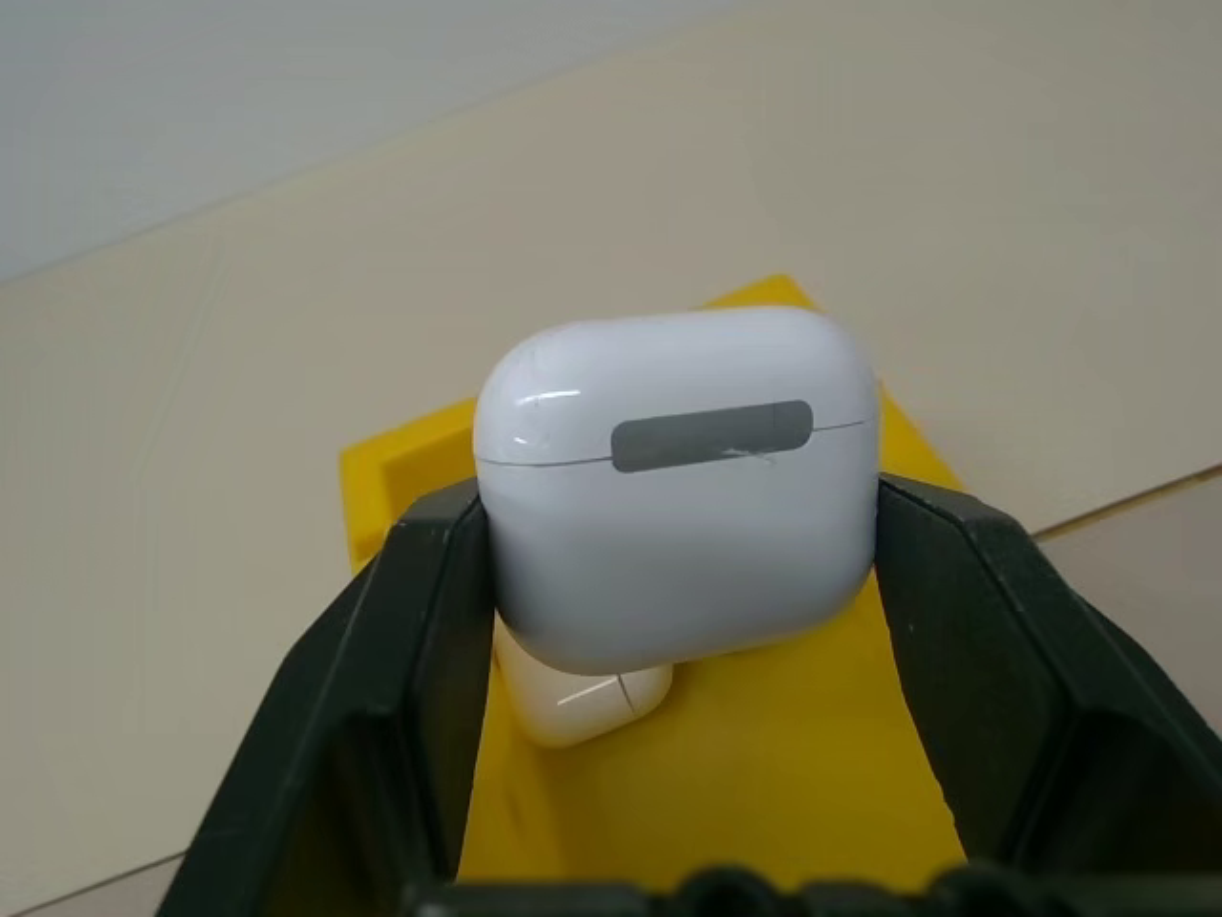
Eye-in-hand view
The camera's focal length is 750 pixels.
Side to side, the width of the white case at (671,478) is about 1.9 inches.
The camera depth at the white case at (671,478) is 3.3 inches.
